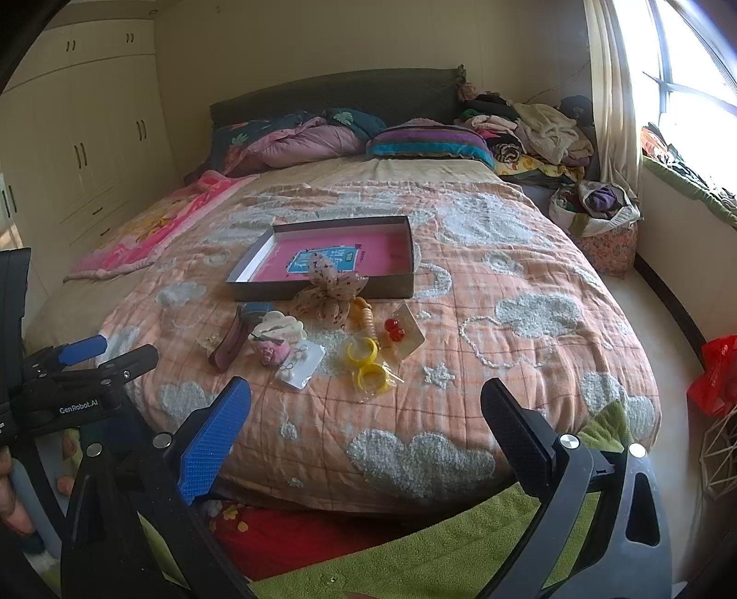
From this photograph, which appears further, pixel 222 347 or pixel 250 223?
pixel 250 223

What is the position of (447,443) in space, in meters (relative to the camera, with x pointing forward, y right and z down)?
(0.252, 0.082, 0.143)

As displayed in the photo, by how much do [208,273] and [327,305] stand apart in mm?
326

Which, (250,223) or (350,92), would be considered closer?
(250,223)

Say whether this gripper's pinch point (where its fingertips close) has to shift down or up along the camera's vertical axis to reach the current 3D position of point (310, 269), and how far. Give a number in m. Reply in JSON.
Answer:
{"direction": "up", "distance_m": 0.080}

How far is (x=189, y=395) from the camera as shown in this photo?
1.021 ft

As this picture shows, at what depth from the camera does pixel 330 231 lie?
591 mm

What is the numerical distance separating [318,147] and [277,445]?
57.87 inches

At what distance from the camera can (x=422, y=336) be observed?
12.75 inches

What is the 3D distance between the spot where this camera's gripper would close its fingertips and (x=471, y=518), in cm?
16.5

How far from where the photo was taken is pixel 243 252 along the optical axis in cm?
58.0

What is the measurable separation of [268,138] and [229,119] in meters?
1.187

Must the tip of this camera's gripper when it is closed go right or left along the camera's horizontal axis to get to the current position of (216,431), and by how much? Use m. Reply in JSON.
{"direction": "left", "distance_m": 0.053}

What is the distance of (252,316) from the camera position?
14.83 inches

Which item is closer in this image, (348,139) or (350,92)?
(348,139)

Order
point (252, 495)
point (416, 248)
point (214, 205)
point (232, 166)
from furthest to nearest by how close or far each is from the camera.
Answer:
1. point (232, 166)
2. point (214, 205)
3. point (416, 248)
4. point (252, 495)

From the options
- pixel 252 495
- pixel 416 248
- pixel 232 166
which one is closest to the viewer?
pixel 252 495

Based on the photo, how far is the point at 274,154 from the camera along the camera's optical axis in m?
1.328

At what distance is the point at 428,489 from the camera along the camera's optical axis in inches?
9.70

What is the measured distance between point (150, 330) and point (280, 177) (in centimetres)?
102.6

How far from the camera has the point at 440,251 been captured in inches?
19.67

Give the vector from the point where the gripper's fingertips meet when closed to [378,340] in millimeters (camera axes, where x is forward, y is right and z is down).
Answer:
(228, 14, 12)

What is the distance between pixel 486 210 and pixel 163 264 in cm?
86.3

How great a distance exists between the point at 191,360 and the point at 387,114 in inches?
84.11

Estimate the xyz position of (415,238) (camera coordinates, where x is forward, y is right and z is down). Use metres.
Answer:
(0.556, 0.099, -0.127)

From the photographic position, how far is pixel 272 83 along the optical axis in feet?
6.025

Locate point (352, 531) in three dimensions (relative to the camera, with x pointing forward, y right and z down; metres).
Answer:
(0.270, -0.018, 0.292)
